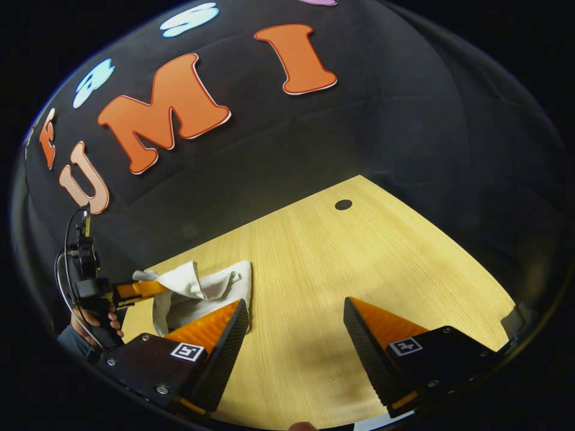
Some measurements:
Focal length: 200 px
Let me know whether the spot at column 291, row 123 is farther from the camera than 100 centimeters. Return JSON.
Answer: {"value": false}
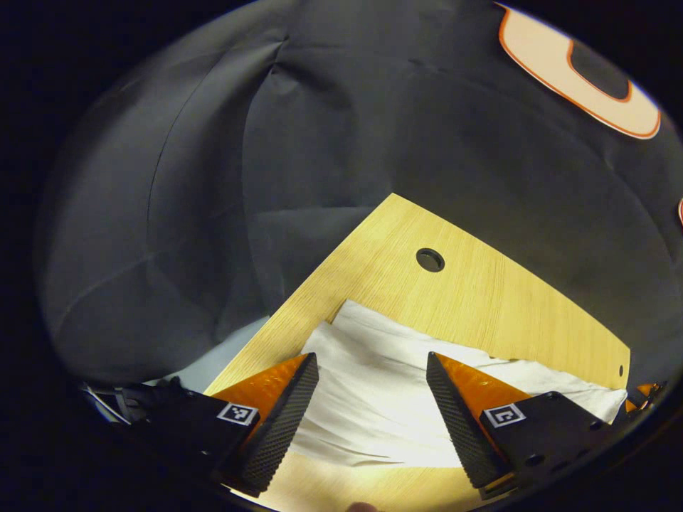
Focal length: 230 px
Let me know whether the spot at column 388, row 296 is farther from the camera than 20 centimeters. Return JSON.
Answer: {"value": true}
